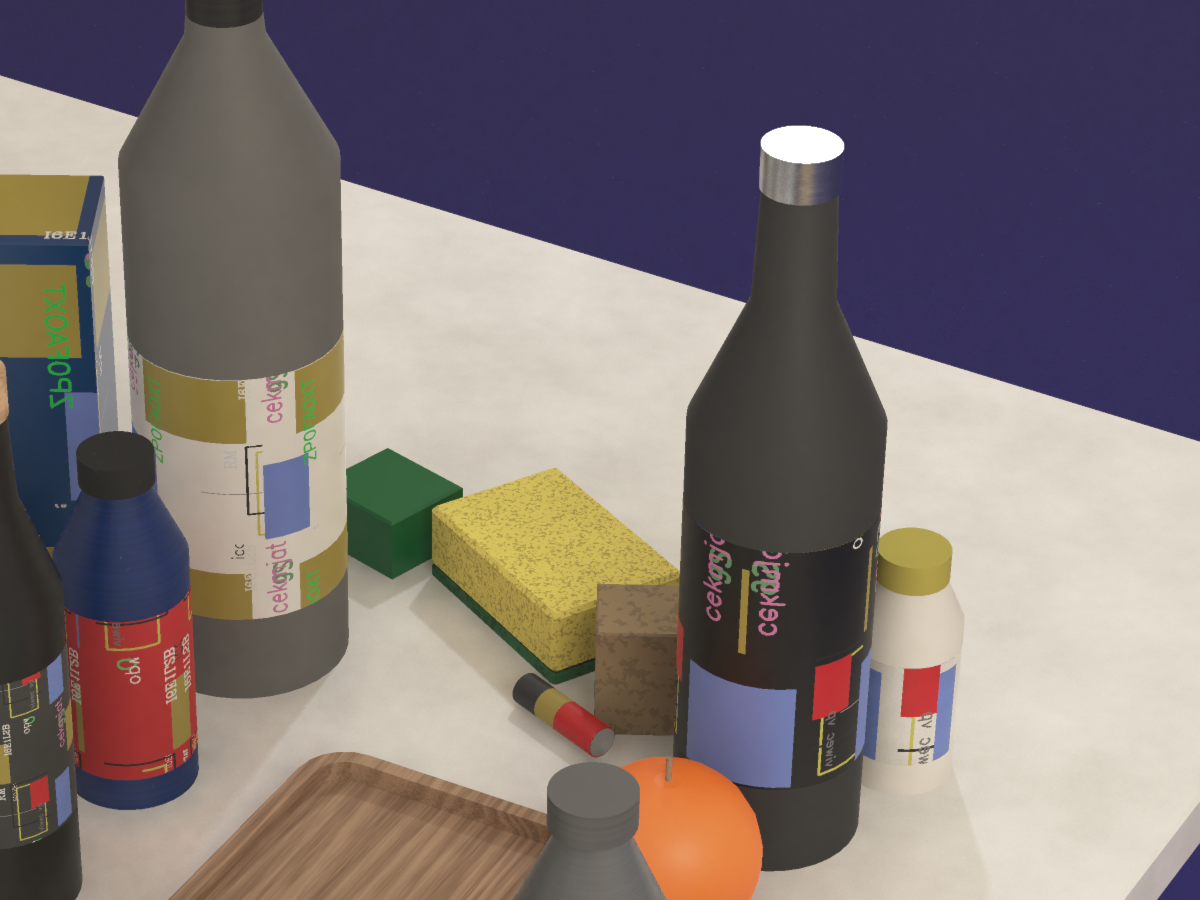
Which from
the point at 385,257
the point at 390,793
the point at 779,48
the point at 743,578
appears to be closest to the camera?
the point at 743,578

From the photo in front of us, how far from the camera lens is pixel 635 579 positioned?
1.536 meters

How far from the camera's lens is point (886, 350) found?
5.842ft

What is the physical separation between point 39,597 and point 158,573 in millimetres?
86

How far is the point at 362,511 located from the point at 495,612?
0.268 ft

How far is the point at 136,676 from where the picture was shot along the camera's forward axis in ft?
4.650

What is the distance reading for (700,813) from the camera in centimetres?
135.1

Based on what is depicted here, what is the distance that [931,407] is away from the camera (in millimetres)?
1735

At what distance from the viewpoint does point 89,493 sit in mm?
1389

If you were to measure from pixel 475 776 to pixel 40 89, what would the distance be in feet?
2.239

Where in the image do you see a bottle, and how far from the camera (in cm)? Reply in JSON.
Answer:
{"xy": [912, 665], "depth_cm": 143.6}

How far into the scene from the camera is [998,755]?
1.495 m

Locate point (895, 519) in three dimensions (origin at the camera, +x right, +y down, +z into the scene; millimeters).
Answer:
(135, 32, 1648)

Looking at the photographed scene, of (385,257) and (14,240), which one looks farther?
(385,257)

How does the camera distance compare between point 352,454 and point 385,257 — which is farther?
point 385,257

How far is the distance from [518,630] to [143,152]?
0.902ft

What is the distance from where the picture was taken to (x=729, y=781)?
137.9 cm

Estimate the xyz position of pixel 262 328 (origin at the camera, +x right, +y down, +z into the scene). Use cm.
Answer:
(-13.3, -4.8, 142.7)
